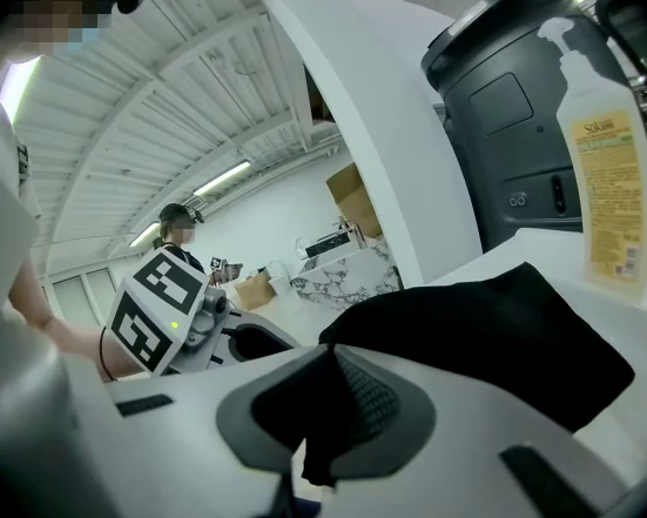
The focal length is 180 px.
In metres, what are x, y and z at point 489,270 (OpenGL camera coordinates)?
(0.276, -0.019, -0.228)

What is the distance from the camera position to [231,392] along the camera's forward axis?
0.05 metres

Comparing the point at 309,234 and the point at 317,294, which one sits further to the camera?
the point at 309,234

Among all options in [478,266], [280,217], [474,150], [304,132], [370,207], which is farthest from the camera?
[280,217]

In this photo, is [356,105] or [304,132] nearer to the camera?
[356,105]

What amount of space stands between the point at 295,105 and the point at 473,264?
2925 millimetres

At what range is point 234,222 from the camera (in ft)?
13.14

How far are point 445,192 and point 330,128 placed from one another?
374.5 cm

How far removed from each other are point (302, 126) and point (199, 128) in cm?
166.7

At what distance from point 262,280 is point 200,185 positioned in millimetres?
2492

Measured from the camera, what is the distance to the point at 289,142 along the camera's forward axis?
330.2cm

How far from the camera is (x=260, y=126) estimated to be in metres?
2.47

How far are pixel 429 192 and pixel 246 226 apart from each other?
423.8 cm

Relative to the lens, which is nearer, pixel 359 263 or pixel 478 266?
pixel 478 266

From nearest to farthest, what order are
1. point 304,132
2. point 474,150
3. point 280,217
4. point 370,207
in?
point 474,150 < point 370,207 < point 304,132 < point 280,217

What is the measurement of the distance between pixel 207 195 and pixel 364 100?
449.5 centimetres

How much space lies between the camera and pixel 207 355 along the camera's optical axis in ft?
0.41

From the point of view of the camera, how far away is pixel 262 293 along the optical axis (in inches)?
144.39

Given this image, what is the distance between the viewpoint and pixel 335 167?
380.4cm

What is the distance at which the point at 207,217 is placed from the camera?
3.97 meters

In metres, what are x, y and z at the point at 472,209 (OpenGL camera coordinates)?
(0.453, 0.153, -0.431)

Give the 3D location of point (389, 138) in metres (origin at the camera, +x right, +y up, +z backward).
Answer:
(0.174, 0.328, -0.406)

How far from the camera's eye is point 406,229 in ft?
1.48
